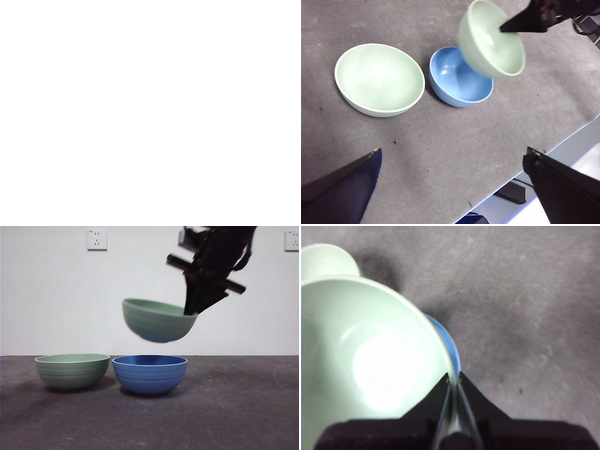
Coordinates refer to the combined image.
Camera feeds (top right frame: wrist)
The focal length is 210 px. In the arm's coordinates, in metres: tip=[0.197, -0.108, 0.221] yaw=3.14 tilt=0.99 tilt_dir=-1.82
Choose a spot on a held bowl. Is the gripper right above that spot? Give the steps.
Held bowl: pixel (490, 40)
Where the gripper would land: (401, 211)
Gap right in the picture ≈ 0.123 m
Gap up in the picture ≈ 0.305 m
Picture right, in the arm's axes = (cos(yaw), sin(yaw)) = (cos(3.14), sin(3.14)) = (-1.000, 0.002)
Picture up, in the arm's axes = (-sin(yaw), cos(yaw)) = (-0.002, -1.000)
Move = gap right * picture right + gap up * picture up = 0.123 * (-1.000, 0.002) + 0.305 * (-0.002, -1.000) = (-0.124, -0.305) m
Target = tip + move = (0.197, -0.108) + (-0.124, -0.305) = (0.073, -0.413) m
Distance to move = sqrt((-0.124)^2 + (-0.305)^2) = 0.329 m
Lined up (within 0.02 m)? 0.329 >= 0.02, so no
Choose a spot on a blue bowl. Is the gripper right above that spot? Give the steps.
Blue bowl: pixel (458, 79)
Where the gripper would land: (401, 211)
Gap right in the picture ≈ 0.088 m
Gap up in the picture ≈ 0.271 m
Picture right, in the arm's axes = (cos(yaw), sin(yaw)) = (cos(3.14), sin(3.14)) = (-1.000, 0.002)
Picture up, in the arm's axes = (-sin(yaw), cos(yaw)) = (-0.002, -1.000)
Move = gap right * picture right + gap up * picture up = 0.088 * (-1.000, 0.002) + 0.271 * (-0.002, -1.000) = (-0.089, -0.271) m
Target = tip + move = (0.197, -0.108) + (-0.089, -0.271) = (0.108, -0.379) m
Distance to move = sqrt((-0.089)^2 + (-0.271)^2) = 0.285 m
Lined up (within 0.02 m)? 0.285 >= 0.02, so no
